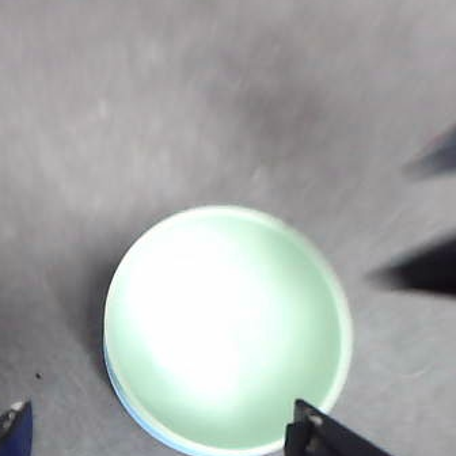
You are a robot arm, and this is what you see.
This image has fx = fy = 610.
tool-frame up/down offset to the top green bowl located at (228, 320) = down by 8.7 cm
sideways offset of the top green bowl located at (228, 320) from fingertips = right by 4.4 cm
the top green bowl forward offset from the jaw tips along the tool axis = 26.5 cm
